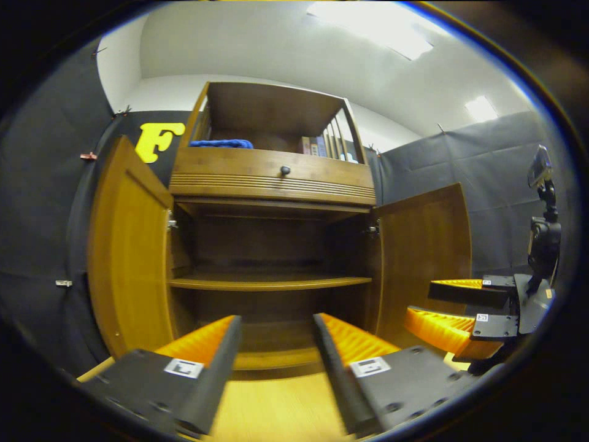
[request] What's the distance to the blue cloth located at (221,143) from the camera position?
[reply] ~508 millimetres
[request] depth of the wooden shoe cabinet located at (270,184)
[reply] ~475 millimetres
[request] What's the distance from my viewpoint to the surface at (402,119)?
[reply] ~1955 millimetres
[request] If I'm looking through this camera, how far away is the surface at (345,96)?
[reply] ~1777 millimetres
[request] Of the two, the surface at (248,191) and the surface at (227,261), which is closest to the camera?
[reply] The surface at (248,191)
